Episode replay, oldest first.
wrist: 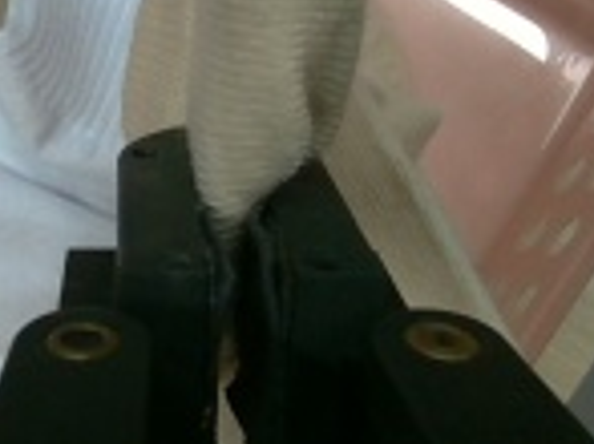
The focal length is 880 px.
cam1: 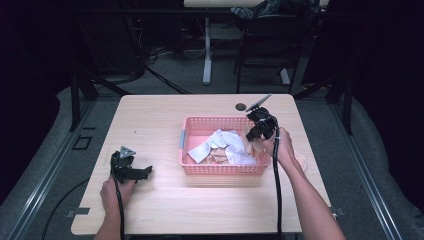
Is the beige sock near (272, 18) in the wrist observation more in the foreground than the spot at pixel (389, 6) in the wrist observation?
Yes
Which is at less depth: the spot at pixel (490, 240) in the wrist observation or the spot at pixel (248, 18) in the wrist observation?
The spot at pixel (248, 18) in the wrist observation
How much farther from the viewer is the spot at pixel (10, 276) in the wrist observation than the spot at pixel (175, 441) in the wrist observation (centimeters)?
10 centimeters
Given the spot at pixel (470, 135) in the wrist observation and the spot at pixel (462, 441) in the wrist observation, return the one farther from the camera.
The spot at pixel (470, 135) in the wrist observation
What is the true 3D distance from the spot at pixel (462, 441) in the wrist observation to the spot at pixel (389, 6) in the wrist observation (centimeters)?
16 centimeters
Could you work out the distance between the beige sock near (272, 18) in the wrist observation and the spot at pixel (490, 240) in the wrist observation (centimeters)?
14 centimeters
